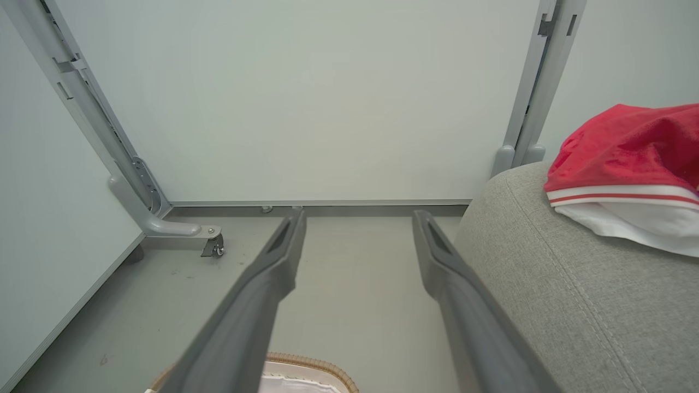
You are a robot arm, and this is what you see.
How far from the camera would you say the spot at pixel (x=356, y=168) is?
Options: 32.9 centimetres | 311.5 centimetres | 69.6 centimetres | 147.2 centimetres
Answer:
69.6 centimetres
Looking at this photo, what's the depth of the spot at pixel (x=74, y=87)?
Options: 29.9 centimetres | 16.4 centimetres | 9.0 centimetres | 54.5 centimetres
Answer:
54.5 centimetres
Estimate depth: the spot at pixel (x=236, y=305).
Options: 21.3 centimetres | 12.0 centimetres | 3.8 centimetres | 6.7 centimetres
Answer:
6.7 centimetres
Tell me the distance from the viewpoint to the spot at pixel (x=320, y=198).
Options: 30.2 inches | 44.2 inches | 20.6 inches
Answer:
30.2 inches
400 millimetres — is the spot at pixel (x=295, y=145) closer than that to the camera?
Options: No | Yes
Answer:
No
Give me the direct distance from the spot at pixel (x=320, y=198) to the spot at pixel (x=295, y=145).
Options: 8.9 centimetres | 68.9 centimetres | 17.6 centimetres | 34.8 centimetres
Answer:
17.6 centimetres
